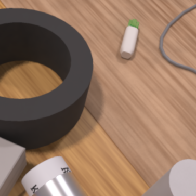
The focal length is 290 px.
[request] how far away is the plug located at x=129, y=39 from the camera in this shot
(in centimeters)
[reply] approximately 30.7 centimetres
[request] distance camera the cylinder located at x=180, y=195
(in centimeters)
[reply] approximately 16.4 centimetres
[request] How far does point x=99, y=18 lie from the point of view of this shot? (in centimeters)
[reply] approximately 33.7 centimetres
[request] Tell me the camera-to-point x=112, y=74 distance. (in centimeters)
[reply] approximately 29.3 centimetres
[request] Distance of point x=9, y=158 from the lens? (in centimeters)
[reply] approximately 19.5 centimetres
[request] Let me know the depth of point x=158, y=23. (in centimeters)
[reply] approximately 35.2 centimetres
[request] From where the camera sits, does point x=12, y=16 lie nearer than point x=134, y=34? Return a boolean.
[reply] true
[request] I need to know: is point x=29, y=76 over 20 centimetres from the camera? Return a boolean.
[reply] true
